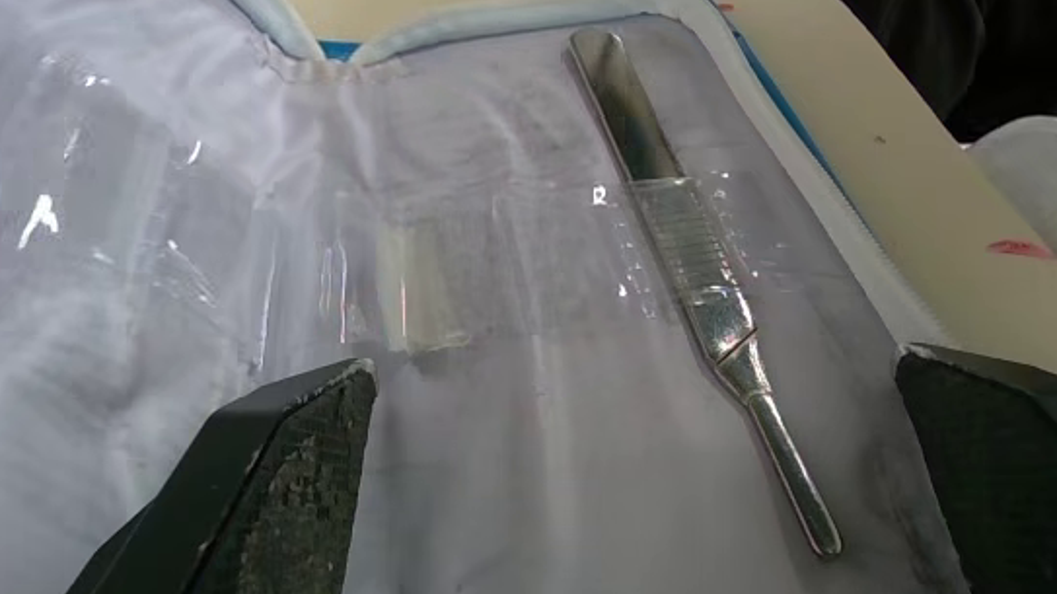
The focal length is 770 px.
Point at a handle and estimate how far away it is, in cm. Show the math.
Location: (820, 528)
Edges: (758, 394), (833, 557)
Apparent size = sqrt((833 - 758)^2 + (557 - 394)^2) = 179 px
True size: about 2.3 cm
Depth = focal length * true size / apparent size = 770 * 2.3 / 179 = 9.9 cm
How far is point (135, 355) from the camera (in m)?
0.093
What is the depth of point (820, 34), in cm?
18.2
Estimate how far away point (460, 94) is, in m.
0.155
